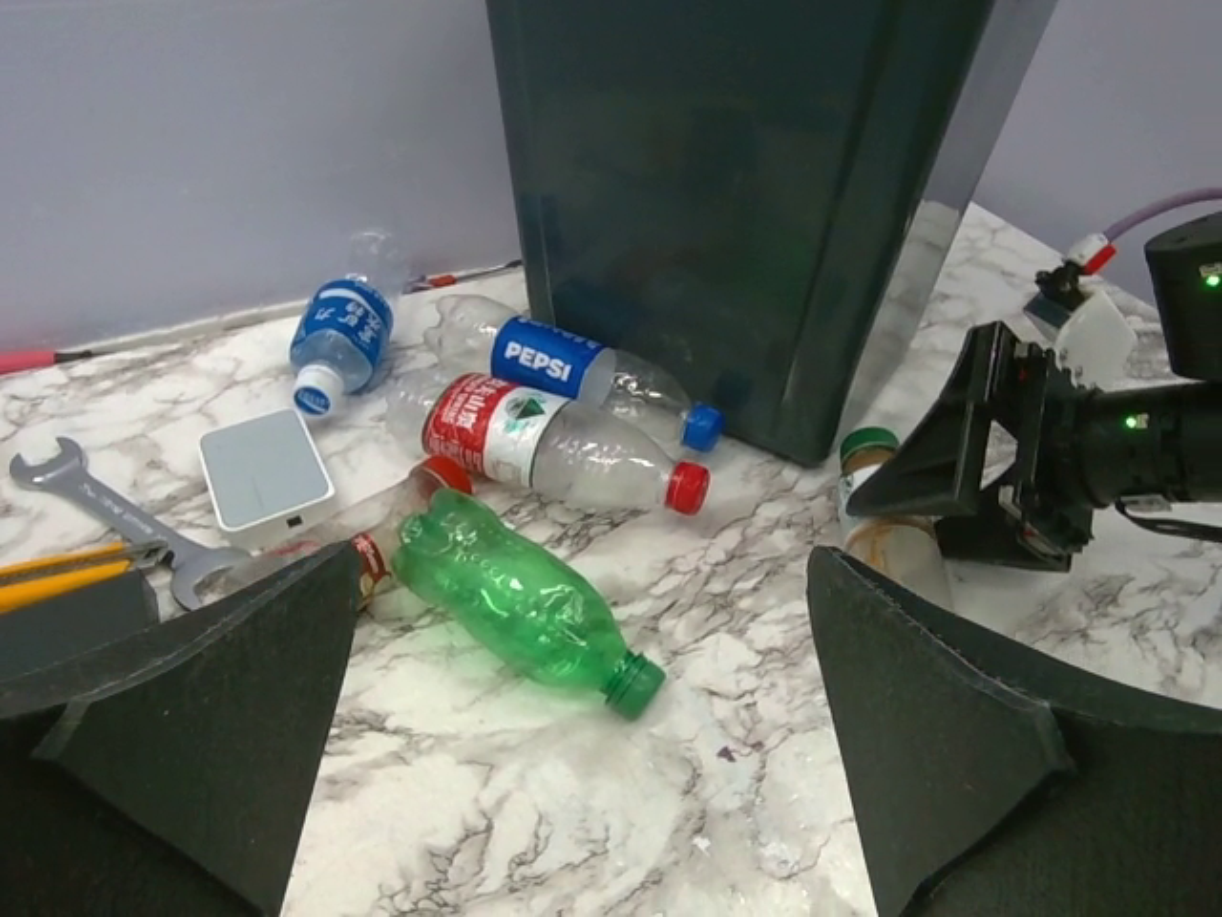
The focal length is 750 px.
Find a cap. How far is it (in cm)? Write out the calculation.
Pixel: (690, 478)
Edges: (680, 510), (695, 465)
Size in pixels = sqrt((695 - 680)^2 + (510 - 465)^2) = 47 px
Real size ≈ 2.9 cm
Distance = focal length * real size / size in pixels = 750 * 2.9 / 47 = 46.3 cm
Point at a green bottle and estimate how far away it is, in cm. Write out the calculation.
Pixel: (524, 602)
Edges: (410, 516), (650, 702)
Size in pixels = sqrt((650 - 410)^2 + (702 - 516)^2) = 304 px
Real size ≈ 15.8 cm
Distance = focal length * real size / size in pixels = 750 * 15.8 / 304 = 39.0 cm
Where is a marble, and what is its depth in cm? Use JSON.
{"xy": [478, 793], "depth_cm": 36.1}
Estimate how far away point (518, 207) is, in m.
0.522
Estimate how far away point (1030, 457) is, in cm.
36.0
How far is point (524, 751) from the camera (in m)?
0.377
